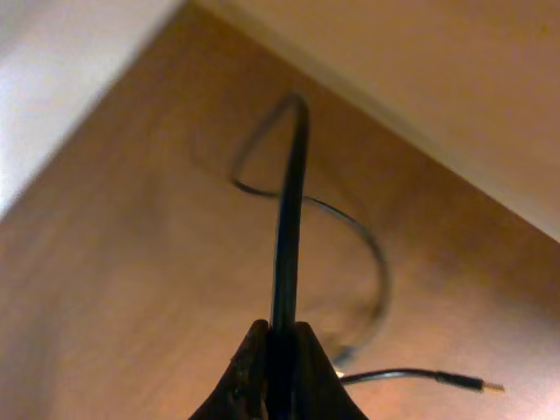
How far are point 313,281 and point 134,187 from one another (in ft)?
0.84

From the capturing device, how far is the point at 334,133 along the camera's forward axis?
1.388 ft

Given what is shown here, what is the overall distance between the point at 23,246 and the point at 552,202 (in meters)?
0.61

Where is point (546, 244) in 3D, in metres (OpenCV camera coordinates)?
(0.247, 0.032, 0.346)

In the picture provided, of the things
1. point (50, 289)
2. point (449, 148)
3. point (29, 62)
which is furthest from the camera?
point (50, 289)

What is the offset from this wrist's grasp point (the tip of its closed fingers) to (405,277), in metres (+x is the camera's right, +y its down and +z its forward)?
(0.123, 0.032, 0.278)

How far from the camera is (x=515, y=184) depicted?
332 millimetres

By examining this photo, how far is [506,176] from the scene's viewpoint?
33.3 centimetres

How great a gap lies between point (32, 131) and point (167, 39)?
21.5cm

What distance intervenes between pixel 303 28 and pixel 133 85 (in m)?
0.24

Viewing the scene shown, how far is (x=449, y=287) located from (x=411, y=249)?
50mm

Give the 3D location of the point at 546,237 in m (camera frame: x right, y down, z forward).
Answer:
(0.248, 0.025, 0.347)

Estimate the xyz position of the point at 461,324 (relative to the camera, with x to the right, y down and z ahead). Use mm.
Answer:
(170, 108, 352)

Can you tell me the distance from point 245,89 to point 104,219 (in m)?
0.24

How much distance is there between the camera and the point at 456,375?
13.55 inches

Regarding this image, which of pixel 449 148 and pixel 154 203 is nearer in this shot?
pixel 449 148

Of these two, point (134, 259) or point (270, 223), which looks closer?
point (270, 223)

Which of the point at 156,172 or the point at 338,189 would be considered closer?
the point at 338,189

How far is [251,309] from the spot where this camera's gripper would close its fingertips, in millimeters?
323

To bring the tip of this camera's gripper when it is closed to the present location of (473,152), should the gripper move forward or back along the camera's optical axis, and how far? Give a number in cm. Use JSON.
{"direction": "forward", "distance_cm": 24.8}

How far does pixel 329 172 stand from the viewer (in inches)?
16.36

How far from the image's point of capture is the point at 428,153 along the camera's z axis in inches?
15.27

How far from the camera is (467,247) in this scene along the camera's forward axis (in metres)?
0.36

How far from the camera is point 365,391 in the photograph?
362 mm

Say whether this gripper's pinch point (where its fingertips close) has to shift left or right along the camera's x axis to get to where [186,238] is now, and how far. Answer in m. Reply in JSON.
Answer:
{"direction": "left", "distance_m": 0.111}

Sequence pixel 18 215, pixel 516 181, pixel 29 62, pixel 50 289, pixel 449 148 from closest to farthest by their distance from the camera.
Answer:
pixel 516 181 < pixel 449 148 < pixel 29 62 < pixel 50 289 < pixel 18 215

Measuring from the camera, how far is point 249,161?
0.44 meters
